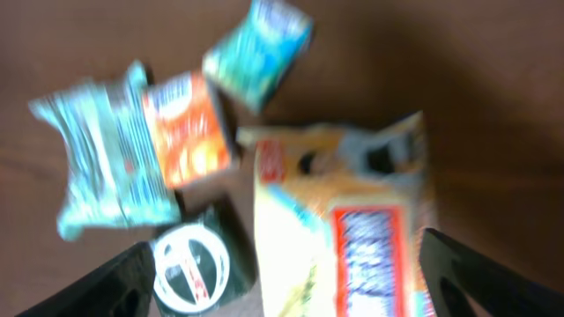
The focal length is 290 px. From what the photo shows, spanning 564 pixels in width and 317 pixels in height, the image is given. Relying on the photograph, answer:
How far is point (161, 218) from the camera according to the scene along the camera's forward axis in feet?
0.680

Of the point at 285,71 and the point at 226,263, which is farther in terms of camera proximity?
the point at 285,71

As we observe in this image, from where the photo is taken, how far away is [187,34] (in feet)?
0.804

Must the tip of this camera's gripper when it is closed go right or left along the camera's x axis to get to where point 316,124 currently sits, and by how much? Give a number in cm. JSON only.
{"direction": "right", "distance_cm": 3.0}

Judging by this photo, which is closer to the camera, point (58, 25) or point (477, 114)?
point (477, 114)

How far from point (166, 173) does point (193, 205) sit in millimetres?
36

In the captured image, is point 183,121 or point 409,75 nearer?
point 183,121

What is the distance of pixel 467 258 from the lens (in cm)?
7.1

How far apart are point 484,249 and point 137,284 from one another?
0.225 m

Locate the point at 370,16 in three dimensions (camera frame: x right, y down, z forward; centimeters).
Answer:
(7.6, -11.8, 23.7)

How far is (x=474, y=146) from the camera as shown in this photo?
21.4 cm

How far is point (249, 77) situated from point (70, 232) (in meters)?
0.160

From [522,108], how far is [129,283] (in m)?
0.275

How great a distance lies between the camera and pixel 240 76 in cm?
20.3

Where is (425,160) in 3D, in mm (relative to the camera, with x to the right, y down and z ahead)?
(110, 3, 215)

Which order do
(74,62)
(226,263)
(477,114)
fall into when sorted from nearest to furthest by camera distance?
(226,263) < (477,114) < (74,62)

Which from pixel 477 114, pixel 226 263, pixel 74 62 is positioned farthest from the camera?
pixel 74 62

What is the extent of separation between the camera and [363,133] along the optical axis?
22.1 cm

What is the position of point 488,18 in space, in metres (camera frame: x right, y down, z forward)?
(0.170, -0.112, 0.230)

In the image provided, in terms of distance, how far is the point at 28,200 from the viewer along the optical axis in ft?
0.755

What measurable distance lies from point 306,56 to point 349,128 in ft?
0.227

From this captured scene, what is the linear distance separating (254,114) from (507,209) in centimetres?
20.0

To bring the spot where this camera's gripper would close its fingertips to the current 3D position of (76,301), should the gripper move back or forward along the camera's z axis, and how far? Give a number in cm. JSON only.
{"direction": "back", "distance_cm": 3.6}

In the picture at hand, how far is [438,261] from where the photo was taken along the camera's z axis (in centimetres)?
7.6

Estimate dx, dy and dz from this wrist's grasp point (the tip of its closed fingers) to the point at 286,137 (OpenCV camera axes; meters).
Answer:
(0.005, -0.048, 0.094)

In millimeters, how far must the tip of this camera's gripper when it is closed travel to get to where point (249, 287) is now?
126

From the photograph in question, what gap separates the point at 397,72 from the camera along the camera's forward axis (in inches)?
8.95
